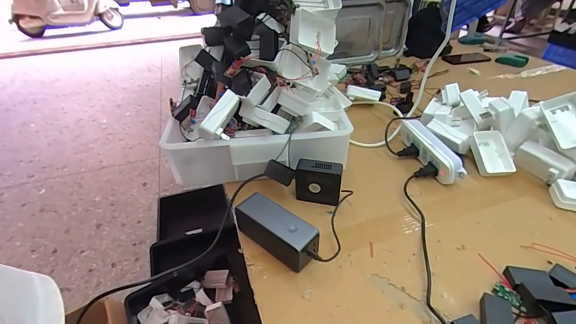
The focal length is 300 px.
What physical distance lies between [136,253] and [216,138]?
3.535ft

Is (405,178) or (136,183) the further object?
(136,183)

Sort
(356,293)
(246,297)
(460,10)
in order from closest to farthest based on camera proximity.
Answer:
(356,293), (246,297), (460,10)

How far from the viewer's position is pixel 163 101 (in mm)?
2482

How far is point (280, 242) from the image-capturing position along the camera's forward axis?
0.41m

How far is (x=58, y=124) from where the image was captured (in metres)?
2.09

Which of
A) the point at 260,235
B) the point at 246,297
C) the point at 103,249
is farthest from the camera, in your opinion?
the point at 103,249

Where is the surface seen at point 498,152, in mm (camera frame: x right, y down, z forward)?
(410, -18, 577)

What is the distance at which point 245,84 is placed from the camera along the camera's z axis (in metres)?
0.52

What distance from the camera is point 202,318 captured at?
86.3 cm

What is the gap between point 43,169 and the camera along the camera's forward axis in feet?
5.82

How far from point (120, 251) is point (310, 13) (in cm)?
130.8

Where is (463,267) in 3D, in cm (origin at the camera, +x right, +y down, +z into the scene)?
(24.8, 15.0, 41.8)

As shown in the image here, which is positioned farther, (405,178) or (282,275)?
(405,178)

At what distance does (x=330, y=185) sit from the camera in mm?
491

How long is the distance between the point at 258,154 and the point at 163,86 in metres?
2.51

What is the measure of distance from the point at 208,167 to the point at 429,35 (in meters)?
1.02

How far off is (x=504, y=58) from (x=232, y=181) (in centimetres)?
108.2

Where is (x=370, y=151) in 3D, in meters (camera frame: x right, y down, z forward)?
(0.179, -0.023, 0.641)

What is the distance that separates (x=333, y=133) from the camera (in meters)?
0.52

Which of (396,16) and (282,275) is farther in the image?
(396,16)

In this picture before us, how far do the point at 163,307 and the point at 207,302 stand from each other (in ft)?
0.42

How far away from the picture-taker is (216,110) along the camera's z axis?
0.50 metres
